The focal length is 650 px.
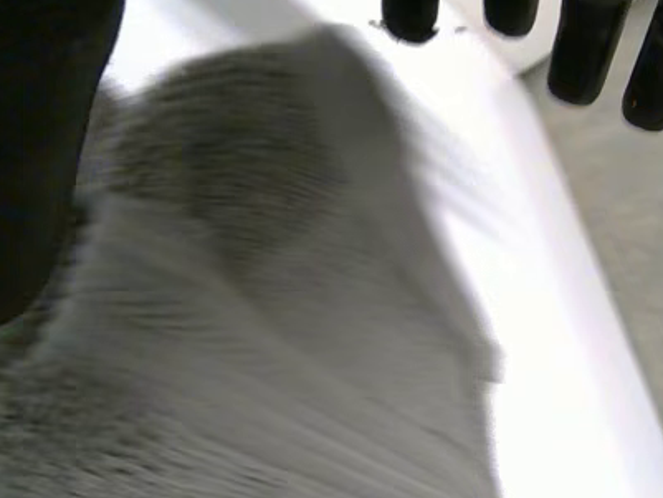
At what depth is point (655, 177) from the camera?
27.10 inches

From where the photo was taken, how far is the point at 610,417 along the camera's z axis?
0.502 metres

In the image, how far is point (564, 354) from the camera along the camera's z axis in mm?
485

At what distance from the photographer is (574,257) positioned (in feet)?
2.100

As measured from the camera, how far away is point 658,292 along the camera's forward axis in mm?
646

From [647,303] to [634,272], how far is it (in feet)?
0.127

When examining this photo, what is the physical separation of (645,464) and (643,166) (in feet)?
1.120

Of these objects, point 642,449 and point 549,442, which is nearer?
point 549,442

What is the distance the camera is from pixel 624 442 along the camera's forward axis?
499mm

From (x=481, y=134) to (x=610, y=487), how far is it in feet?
1.035

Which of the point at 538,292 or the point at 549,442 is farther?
the point at 538,292

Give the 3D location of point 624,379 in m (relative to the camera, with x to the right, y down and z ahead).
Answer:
(0.270, 0.120, 0.577)

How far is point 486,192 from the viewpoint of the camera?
526 millimetres

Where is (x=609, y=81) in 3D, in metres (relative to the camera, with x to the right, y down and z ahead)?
(0.337, -0.203, 0.765)

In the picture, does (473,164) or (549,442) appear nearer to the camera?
(549,442)

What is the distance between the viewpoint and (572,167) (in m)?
0.764

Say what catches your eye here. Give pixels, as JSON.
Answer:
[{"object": "grey terry towel", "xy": [245, 430]}]

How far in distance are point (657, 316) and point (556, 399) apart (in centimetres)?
27.6
